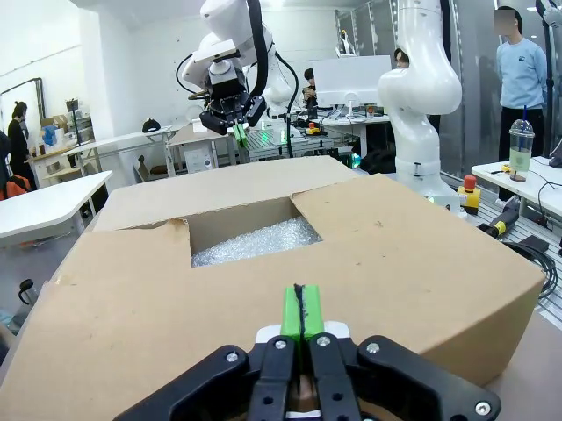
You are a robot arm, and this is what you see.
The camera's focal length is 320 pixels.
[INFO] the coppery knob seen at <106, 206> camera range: Not found
